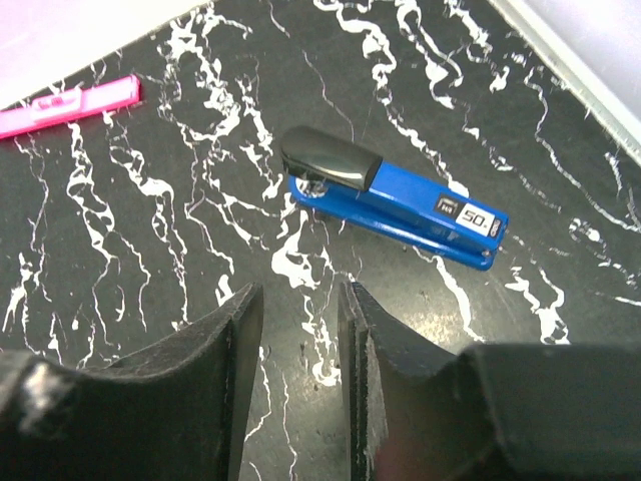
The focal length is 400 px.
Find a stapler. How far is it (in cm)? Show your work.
Position in the image: (401, 205)
Endpoints: (281, 156), (502, 239)
Size in the image = √((502 − 281)² + (239 − 156)²) = 236 px
Physical size ≈ 13.9 cm
Distance = focal length × physical size / size in the image = 400 × 13.9 / 236 = 23.6 cm
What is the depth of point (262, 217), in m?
0.29
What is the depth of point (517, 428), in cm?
2.9
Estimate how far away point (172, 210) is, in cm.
31.3
